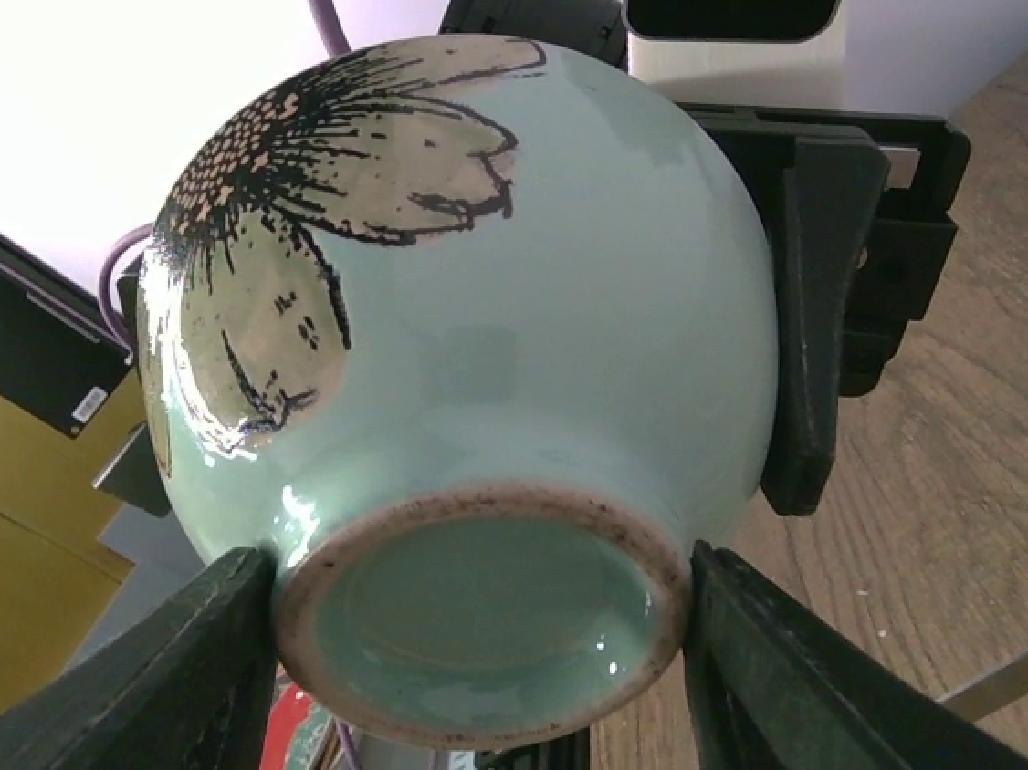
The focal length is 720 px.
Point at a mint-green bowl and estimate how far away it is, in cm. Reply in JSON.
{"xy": [455, 332], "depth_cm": 8.8}
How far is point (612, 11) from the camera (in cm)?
23.1
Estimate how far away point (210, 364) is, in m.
0.10
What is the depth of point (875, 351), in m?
0.18
